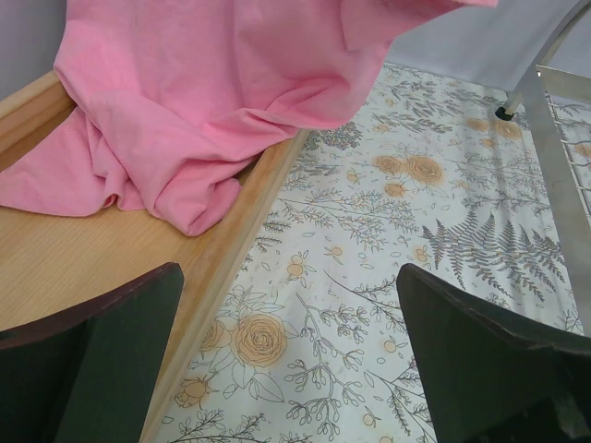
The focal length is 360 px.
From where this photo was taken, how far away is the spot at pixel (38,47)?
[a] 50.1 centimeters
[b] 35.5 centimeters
[b]
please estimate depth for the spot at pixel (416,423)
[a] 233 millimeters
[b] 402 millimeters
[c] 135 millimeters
[a]
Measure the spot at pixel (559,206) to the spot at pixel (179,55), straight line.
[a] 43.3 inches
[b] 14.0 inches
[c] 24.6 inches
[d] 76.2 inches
[b]
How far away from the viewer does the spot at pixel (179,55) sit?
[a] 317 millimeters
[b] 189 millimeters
[a]
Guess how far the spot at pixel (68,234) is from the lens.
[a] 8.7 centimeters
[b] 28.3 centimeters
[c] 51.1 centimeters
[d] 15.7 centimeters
[b]
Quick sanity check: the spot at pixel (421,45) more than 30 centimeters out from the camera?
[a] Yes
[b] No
[a]
